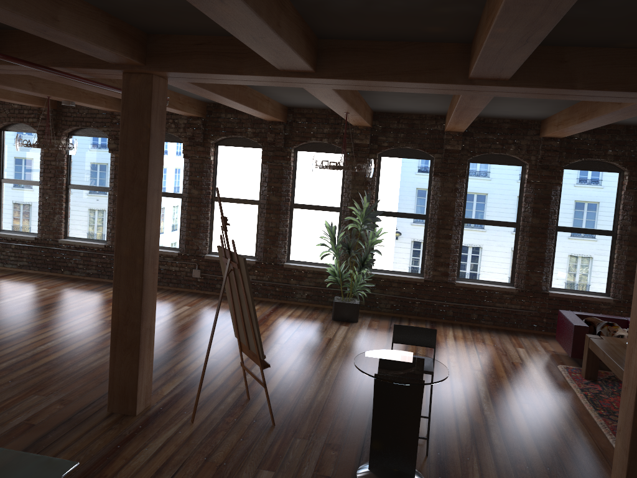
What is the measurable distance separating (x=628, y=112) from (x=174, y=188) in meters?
7.44

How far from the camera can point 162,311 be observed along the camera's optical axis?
28.0 feet

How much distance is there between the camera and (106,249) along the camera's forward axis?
33.7 ft

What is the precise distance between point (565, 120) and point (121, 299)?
576 cm

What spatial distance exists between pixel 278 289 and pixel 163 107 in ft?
17.2

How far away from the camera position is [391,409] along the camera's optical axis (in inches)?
163

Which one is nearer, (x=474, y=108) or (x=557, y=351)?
(x=474, y=108)

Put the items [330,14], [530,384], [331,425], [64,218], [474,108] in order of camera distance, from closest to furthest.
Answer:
[330,14], [331,425], [474,108], [530,384], [64,218]

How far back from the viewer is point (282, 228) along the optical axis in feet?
31.6

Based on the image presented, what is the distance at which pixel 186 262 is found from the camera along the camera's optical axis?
32.6 feet

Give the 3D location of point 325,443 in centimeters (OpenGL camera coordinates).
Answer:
(6, -200, -479)

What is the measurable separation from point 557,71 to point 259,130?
6.15 metres

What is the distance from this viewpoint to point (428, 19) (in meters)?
3.61

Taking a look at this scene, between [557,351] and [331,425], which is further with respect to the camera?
[557,351]

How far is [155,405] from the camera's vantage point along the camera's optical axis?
5281mm

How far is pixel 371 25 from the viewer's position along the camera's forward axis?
3.86m

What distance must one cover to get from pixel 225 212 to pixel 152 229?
496 cm

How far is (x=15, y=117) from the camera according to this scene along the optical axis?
410 inches

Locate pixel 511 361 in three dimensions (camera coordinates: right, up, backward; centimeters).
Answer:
(257, -198, -737)

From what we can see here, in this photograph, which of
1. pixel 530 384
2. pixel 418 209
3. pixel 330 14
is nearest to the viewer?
pixel 330 14

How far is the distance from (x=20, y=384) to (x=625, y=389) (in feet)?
18.2

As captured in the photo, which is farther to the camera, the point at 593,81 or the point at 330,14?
the point at 593,81

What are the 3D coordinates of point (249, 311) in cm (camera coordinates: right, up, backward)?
(-61, -87, -490)
